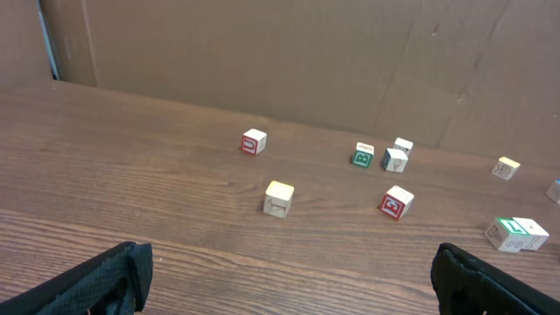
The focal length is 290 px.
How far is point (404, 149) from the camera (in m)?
0.531
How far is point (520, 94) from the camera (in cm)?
55.4
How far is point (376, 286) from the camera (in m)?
0.290
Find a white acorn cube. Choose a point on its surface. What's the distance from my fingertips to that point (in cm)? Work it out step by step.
Where the fingertips would meet: at (278, 258), depth ≈ 9.5 cm
White acorn cube: at (281, 191), depth ≈ 35.2 cm
Forward = object depth − fingertip depth = 35.2 − 9.5 = 25.7 cm
Right of the fingertips ≈ 0.1 cm
Down from the fingertips ≈ 0.7 cm
Distance = √(forward² + right² + down²) = √(25.7² + 0.1² + 0.7²) = 25.7 cm
